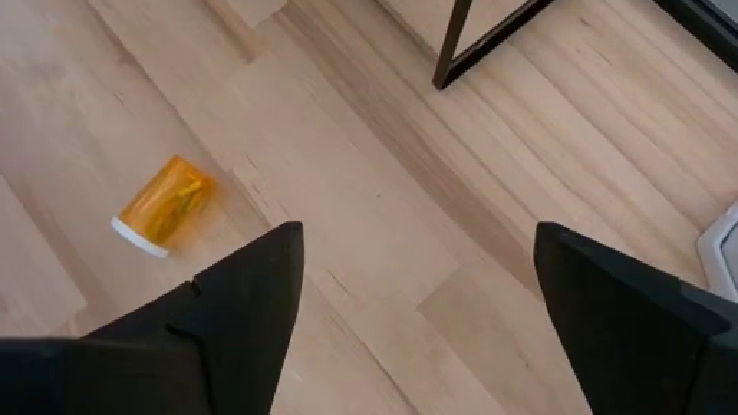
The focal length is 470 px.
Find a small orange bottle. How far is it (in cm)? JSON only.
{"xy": [161, 203], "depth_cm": 33.4}
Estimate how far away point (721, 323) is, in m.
0.061
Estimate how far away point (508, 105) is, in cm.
39.5
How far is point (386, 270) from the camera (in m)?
0.358
